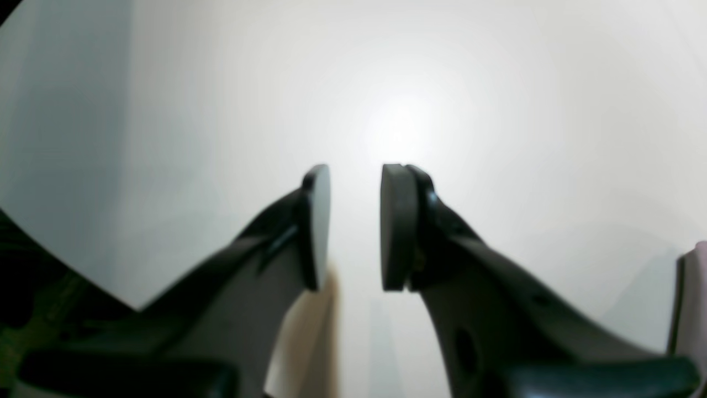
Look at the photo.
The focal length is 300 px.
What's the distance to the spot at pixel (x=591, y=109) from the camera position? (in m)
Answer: 0.215 m
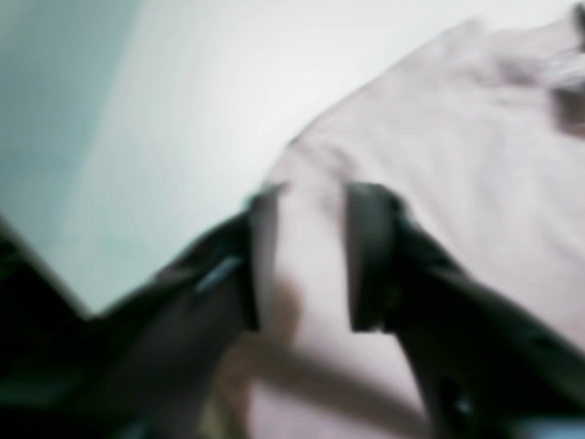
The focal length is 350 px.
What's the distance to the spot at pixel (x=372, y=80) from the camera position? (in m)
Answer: 0.240 m
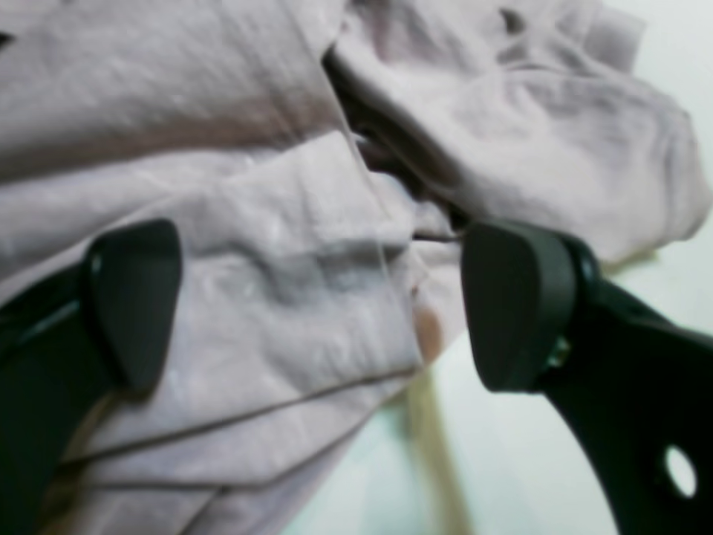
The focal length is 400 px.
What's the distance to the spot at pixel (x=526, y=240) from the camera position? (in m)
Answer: 0.075 m
